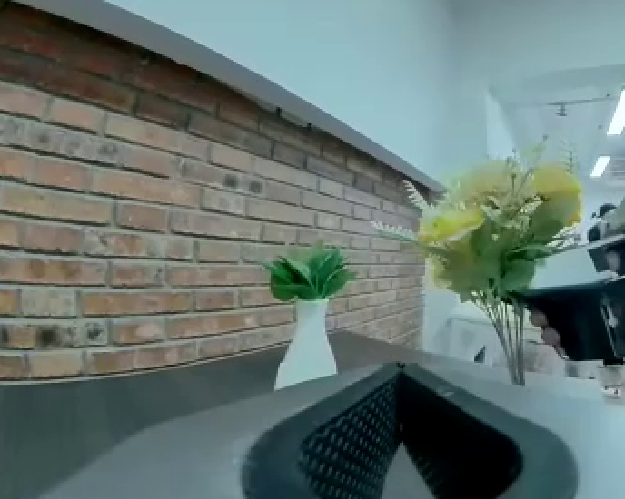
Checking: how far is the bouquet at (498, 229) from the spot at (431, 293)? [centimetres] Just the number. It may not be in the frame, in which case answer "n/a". 137.5
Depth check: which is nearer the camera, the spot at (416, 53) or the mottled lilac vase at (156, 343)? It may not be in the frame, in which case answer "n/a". n/a
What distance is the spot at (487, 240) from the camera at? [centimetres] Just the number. 16.4
